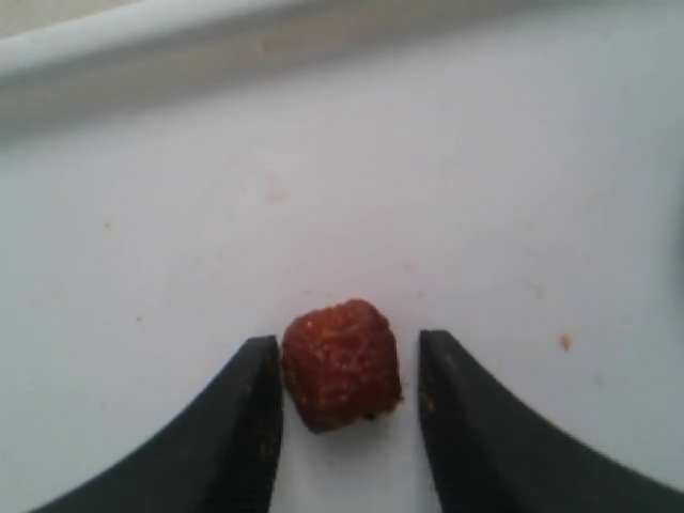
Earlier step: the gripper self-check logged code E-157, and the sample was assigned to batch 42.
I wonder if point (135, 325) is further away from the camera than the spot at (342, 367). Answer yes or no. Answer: yes
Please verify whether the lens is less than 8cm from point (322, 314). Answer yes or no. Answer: no
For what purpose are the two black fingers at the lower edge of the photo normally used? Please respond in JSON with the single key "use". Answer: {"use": "gripping and holding objects"}
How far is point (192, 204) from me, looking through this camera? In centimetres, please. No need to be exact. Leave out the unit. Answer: 12
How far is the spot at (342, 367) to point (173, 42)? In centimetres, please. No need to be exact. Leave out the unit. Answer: 7
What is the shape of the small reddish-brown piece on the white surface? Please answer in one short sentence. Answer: It is roughly cube-shaped, with uneven, rounded edges.
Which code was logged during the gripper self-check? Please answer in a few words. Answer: Code E-157
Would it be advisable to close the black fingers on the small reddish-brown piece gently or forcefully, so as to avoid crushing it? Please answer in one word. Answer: Gently
